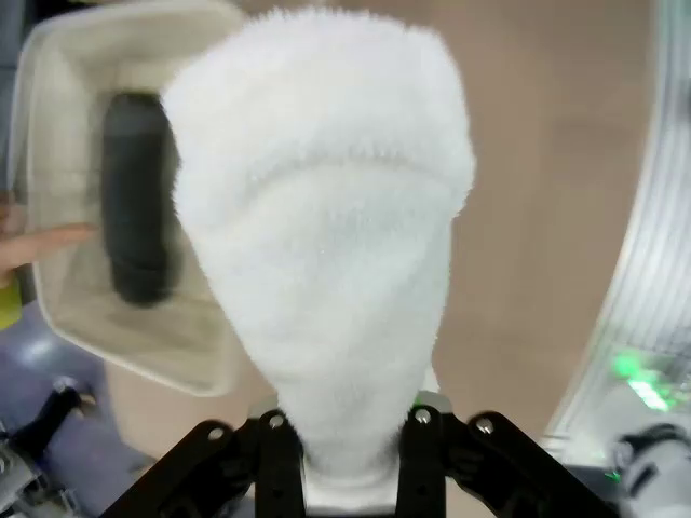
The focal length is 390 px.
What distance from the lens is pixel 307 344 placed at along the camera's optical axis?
0.089 meters

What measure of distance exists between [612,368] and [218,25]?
0.653 meters

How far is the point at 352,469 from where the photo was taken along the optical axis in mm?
106

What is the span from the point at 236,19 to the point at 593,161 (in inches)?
12.43

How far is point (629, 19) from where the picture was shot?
0.250 meters

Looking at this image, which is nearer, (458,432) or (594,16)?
(458,432)

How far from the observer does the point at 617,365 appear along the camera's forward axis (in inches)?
19.25

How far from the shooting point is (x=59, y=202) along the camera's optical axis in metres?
0.305

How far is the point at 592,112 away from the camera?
0.288m

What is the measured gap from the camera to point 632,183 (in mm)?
297

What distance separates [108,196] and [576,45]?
45.0 centimetres

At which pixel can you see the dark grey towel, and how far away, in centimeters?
(137,200), 31.6 centimeters

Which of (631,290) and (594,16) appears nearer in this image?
(594,16)

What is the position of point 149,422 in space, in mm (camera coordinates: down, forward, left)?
(234, 500, 291)

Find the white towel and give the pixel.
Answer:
(324,260)

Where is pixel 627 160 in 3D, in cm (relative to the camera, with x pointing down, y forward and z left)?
(-9.9, 29.3, -26.7)

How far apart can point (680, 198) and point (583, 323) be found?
0.963ft

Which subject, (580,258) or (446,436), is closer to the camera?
(446,436)

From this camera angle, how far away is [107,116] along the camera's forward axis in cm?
29.0
